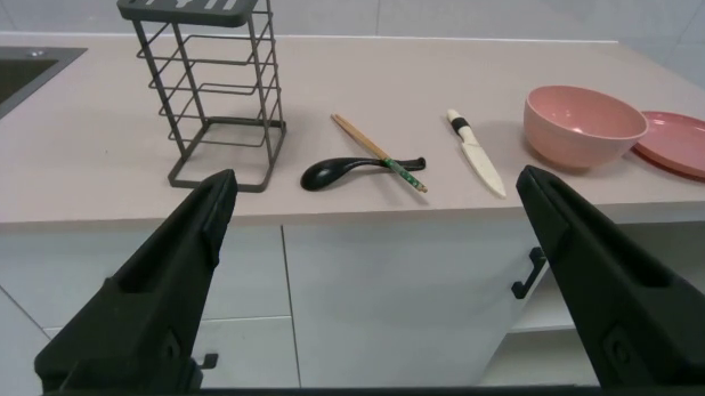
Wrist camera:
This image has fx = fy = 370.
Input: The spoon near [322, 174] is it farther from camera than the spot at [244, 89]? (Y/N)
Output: N
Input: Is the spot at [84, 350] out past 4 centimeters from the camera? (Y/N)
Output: Y
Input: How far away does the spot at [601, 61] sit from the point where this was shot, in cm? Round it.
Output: 85 centimeters
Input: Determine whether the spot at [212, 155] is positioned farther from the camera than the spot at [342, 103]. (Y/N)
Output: N
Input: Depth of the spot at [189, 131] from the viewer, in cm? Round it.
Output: 53 centimeters
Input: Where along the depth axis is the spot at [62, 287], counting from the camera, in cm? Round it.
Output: 50 centimeters
